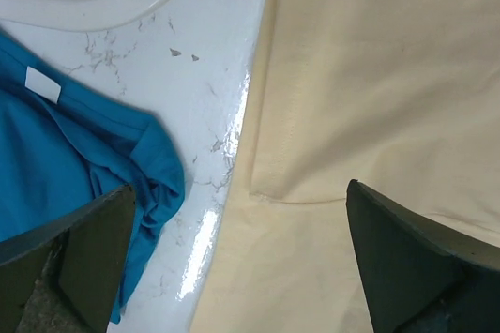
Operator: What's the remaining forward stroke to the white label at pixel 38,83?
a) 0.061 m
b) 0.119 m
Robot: b)
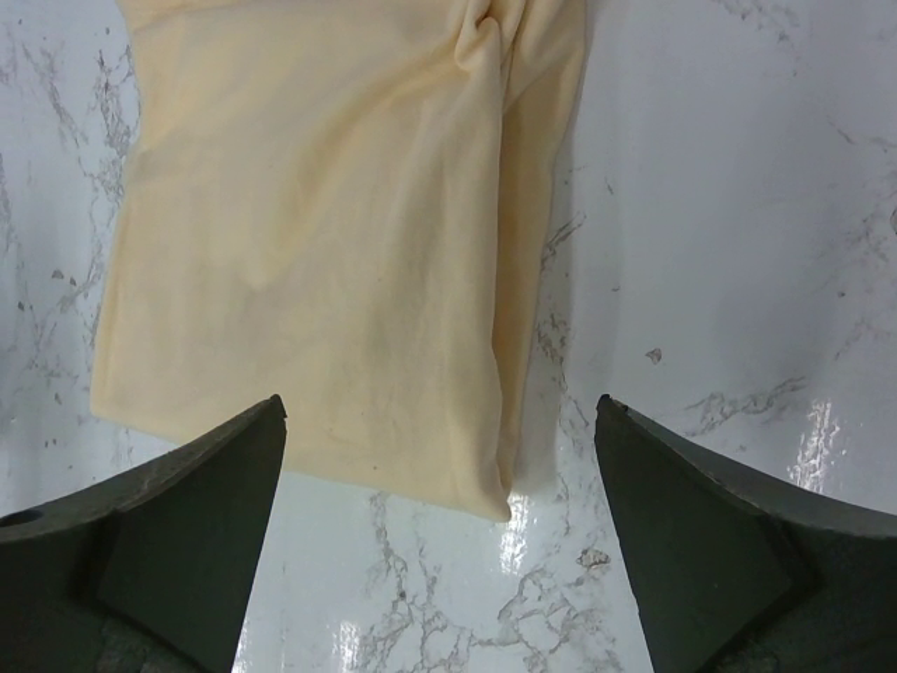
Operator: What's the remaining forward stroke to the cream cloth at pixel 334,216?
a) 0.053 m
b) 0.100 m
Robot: b)
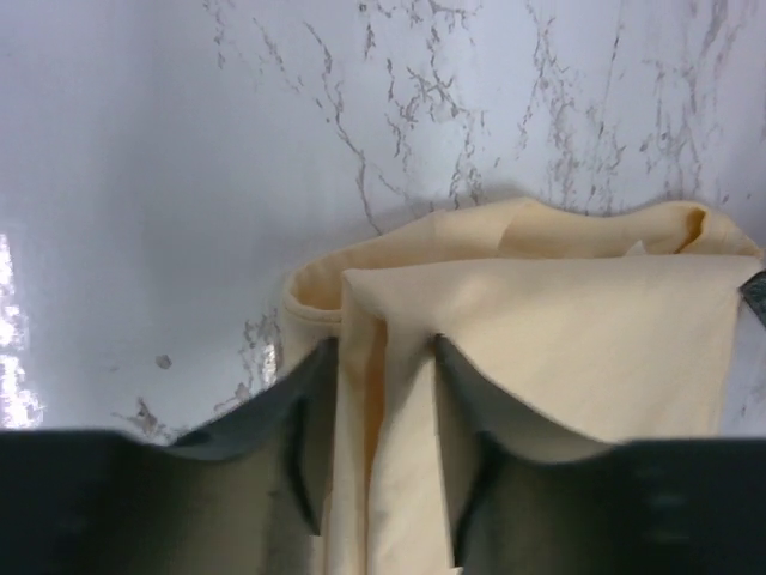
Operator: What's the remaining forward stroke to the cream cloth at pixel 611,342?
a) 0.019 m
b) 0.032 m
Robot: b)
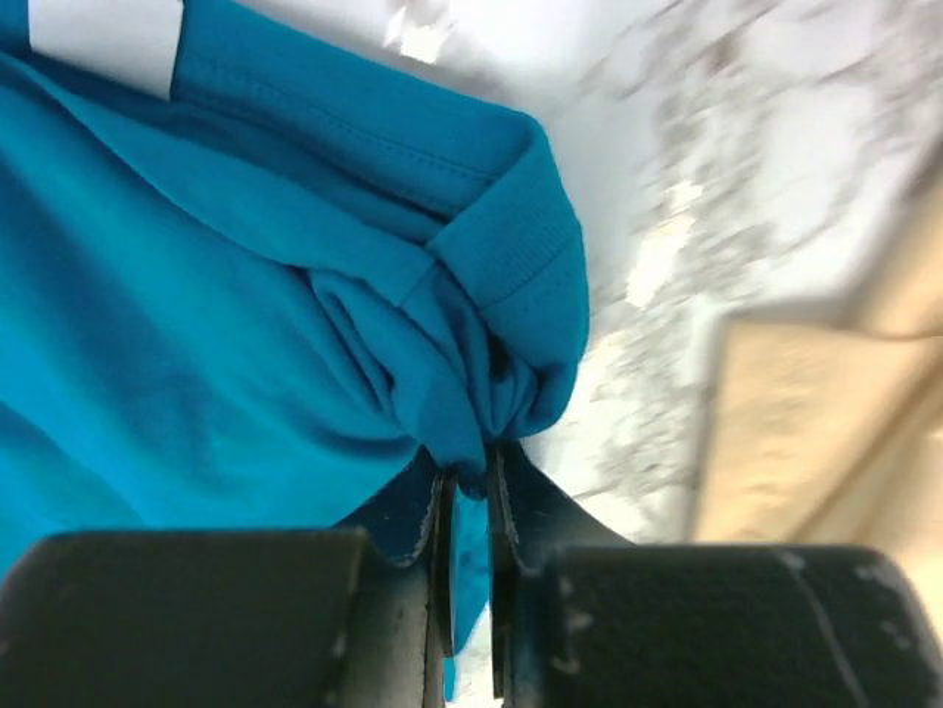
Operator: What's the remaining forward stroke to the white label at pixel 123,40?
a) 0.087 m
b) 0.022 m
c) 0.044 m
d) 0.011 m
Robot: c)
